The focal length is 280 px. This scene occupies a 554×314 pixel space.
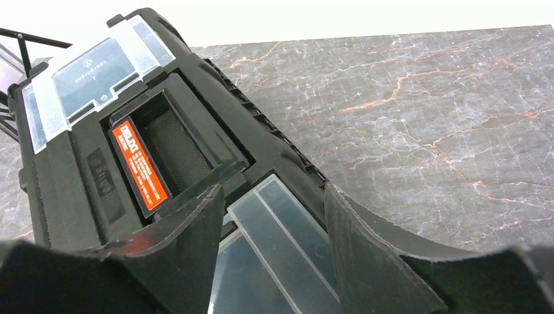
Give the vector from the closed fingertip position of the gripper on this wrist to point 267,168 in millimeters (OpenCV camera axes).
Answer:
(-4, -11, 31)

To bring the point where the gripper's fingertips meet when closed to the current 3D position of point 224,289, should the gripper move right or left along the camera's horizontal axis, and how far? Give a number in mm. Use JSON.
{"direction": "left", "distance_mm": 27}

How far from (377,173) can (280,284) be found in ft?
0.833

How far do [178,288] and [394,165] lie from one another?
1.111 ft

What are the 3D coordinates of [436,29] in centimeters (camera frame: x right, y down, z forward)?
(26.1, -21.0, 45.5)

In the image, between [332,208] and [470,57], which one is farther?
[470,57]

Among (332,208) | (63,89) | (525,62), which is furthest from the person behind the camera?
(525,62)

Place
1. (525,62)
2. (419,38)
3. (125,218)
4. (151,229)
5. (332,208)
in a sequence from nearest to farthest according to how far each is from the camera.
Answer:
(151,229), (332,208), (125,218), (525,62), (419,38)

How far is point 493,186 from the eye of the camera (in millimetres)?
325

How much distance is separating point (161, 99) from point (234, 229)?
0.131 meters

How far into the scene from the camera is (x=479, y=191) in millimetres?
325

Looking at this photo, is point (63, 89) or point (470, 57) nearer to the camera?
point (63, 89)

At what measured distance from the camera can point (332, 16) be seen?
0.477m

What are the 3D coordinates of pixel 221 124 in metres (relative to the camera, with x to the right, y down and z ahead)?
(-0.040, -0.025, 0.208)

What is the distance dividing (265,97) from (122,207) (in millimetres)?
325

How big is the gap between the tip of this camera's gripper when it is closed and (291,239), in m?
0.032

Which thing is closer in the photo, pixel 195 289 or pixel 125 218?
pixel 195 289

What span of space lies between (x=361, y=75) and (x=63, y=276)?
463 mm

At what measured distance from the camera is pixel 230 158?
0.618 ft

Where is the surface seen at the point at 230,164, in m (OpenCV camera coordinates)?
(-0.030, 0.004, 0.186)

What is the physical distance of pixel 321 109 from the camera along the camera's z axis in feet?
1.423

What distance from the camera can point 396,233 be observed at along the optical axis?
8.3 centimetres

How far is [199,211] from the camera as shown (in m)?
0.103

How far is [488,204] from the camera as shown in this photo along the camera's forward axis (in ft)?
1.039

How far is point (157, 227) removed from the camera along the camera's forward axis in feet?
0.292

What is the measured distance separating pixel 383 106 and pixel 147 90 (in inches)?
12.56

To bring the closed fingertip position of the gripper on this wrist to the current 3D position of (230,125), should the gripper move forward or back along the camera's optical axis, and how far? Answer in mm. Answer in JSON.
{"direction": "forward", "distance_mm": 52}
